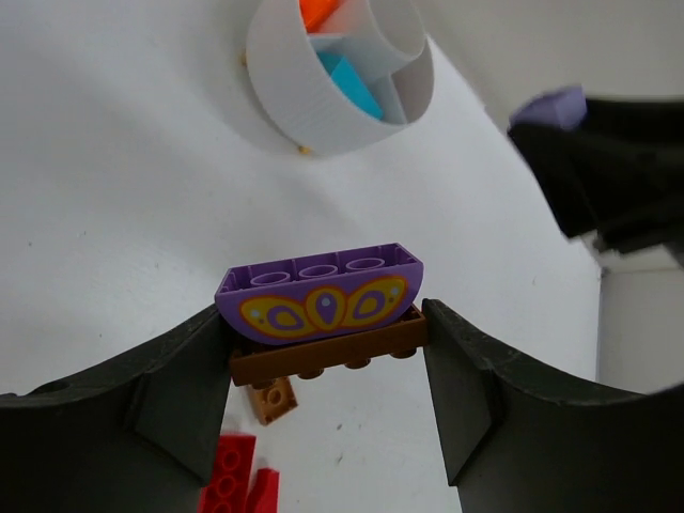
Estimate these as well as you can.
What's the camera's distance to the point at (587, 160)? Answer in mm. 232 mm.
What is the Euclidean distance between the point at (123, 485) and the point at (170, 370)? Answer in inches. 0.9 in.
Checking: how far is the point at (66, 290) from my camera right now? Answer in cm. 25.0 cm.
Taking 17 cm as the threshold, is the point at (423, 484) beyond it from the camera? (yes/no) Yes.
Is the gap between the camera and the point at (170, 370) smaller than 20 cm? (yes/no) Yes.
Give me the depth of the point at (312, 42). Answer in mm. 286 mm.
